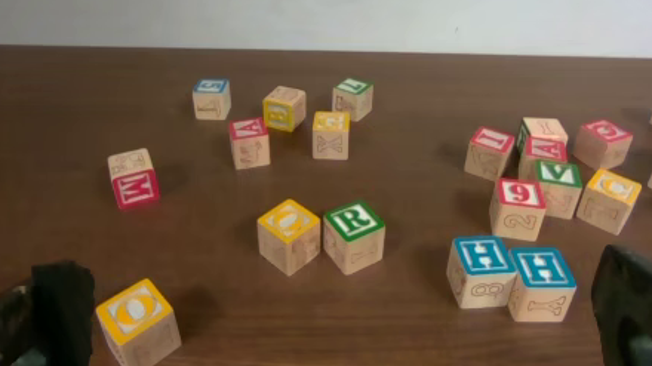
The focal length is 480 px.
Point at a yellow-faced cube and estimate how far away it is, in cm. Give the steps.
Position in the image: (289, 236)
Edges: (265, 211), (313, 260)
Span in the image = sqrt((313 - 265)^2 + (260 - 211)^2) = 69 px
Actual span: about 4.6 cm
Depth = focal length * actual span / span in the image = 480 * 4.6 / 69 = 32.0 cm
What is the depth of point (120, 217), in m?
0.360
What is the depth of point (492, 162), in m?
0.392
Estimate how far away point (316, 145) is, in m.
0.419
